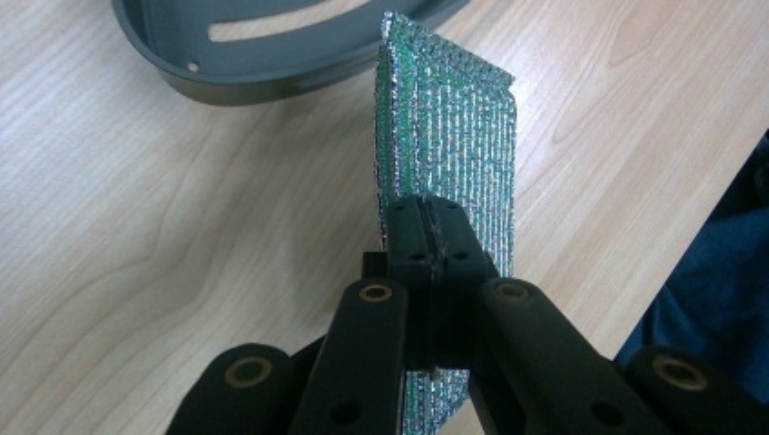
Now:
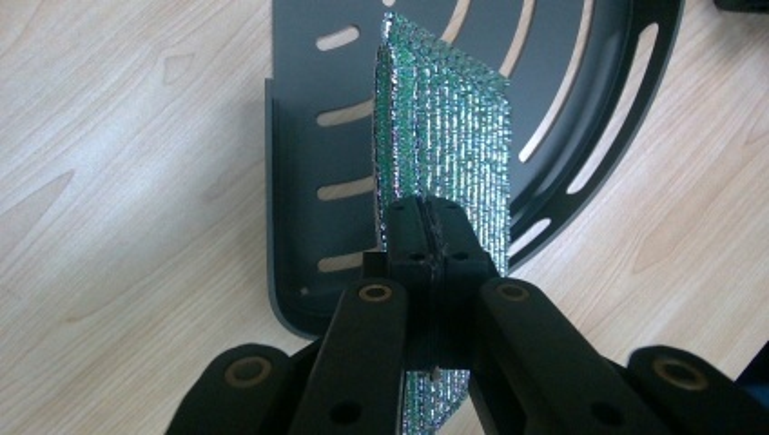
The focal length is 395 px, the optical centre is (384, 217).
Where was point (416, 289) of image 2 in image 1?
on the gripper
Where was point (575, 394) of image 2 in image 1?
on the gripper
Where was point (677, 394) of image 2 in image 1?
on the gripper
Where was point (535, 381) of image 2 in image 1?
on the gripper
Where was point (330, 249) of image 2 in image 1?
[223, 13]
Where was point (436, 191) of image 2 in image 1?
moved
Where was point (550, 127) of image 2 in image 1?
out of view
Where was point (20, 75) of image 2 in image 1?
out of view
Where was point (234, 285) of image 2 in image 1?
[86, 61]
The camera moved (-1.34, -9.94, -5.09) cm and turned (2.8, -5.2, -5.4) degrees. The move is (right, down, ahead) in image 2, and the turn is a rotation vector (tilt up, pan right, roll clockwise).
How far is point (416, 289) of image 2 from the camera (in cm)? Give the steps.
Match in image 1: it moves with the camera, so can't triangulate
Estimated depth ≈ 8.2 cm
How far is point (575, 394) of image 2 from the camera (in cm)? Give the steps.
Match in image 1: it moves with the camera, so can't triangulate
Estimated depth ≈ 5.1 cm
